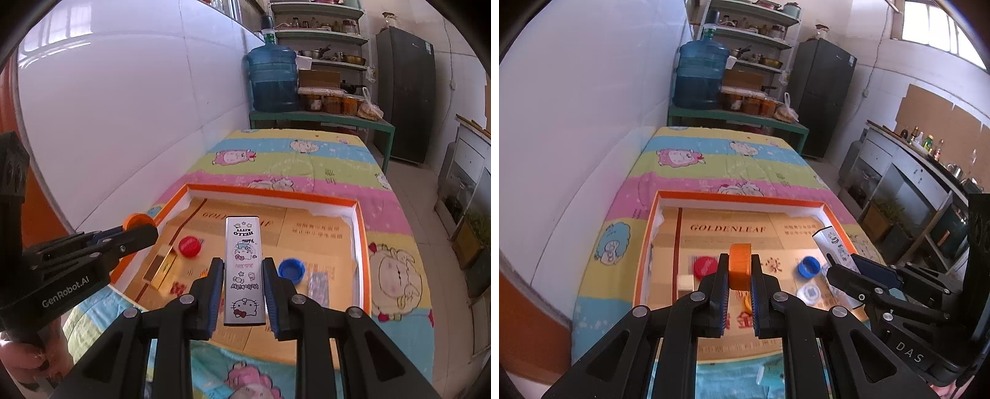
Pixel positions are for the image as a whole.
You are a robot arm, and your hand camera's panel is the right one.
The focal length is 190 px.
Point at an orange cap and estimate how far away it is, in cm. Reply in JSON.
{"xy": [740, 270], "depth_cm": 10.1}
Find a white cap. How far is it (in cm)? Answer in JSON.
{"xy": [811, 291], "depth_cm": 20.9}
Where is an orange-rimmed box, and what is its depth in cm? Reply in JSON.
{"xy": [741, 197], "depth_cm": 30.4}
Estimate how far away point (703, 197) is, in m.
0.289
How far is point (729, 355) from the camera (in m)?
0.147
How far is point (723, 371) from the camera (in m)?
0.132
